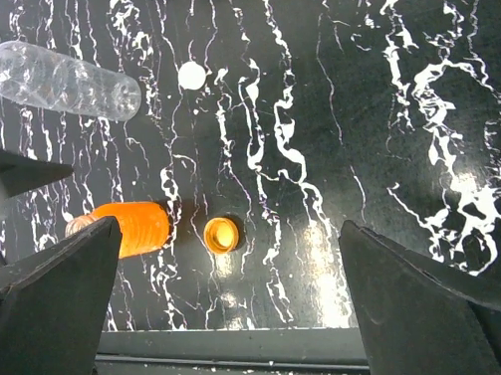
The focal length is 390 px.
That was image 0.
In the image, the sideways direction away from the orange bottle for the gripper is right.
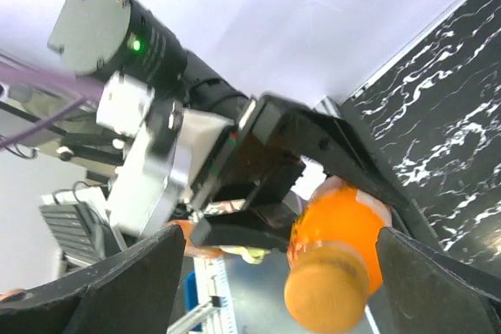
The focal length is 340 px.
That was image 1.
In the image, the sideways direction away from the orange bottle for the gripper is left.
